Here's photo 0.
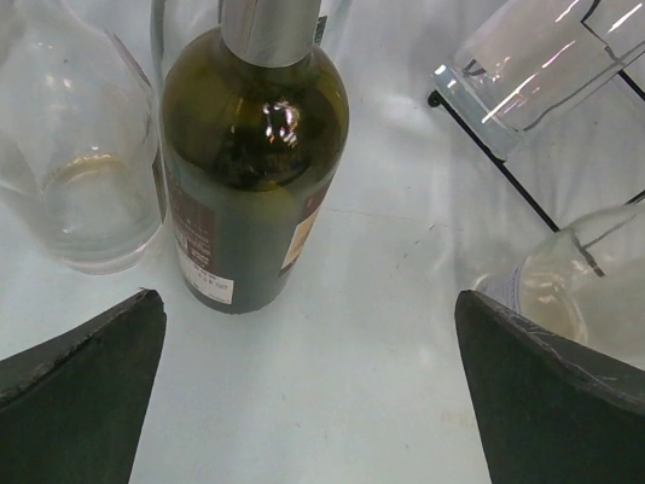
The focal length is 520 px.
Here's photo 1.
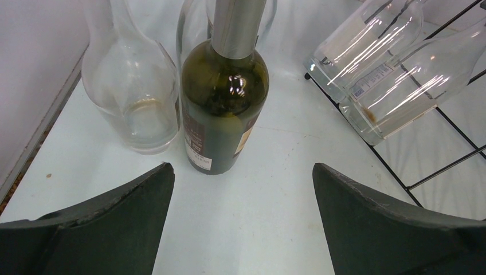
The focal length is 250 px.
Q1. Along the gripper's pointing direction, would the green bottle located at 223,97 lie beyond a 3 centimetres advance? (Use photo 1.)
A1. yep

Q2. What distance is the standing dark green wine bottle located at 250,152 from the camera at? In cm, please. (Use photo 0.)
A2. 17.9 centimetres

